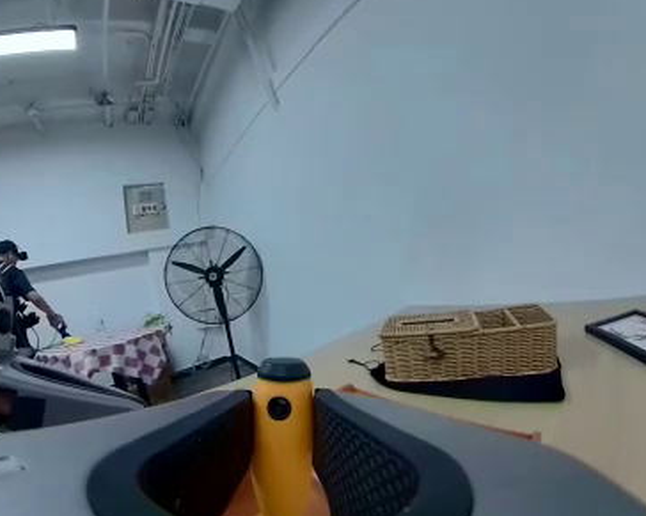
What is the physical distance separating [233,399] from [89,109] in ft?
11.449

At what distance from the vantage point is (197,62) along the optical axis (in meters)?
2.152

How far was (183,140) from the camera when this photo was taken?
9.382ft

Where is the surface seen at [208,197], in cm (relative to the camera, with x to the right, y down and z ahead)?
(-126.4, -68.3, 276.5)

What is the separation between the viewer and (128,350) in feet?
4.253

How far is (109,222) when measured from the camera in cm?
227.6

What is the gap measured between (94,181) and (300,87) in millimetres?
2434

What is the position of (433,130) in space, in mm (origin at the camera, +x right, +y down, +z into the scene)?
(400, -451, 881)

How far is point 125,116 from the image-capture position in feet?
7.667

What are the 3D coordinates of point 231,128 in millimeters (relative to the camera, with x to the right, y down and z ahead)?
(-770, -1133, 2098)

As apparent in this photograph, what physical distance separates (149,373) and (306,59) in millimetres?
2096

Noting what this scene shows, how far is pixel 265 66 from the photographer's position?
62.34 inches

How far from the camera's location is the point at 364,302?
50.50 inches

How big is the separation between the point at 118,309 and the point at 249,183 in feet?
6.330

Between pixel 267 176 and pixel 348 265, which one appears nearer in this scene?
pixel 348 265

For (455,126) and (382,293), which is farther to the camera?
(382,293)

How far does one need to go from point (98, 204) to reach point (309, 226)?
2.394 m

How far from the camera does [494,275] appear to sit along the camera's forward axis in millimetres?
812

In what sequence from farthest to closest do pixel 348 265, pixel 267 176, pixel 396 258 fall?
pixel 267 176 > pixel 348 265 > pixel 396 258

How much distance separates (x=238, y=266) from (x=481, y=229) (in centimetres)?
176.0

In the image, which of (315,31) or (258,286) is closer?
(315,31)

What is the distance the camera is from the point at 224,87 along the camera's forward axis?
2090 millimetres

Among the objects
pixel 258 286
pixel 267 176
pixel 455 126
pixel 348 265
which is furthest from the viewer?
pixel 258 286
